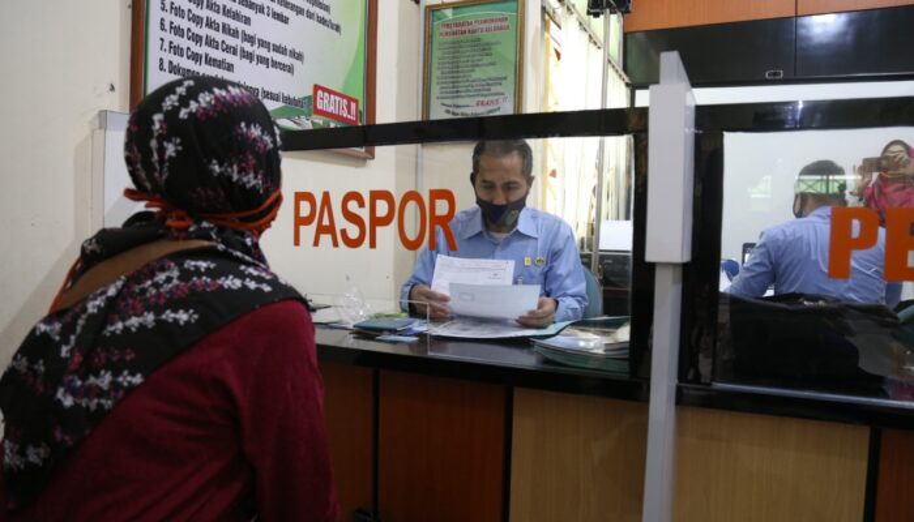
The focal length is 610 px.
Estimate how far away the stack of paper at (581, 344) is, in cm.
111.3
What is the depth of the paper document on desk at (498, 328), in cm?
127.3
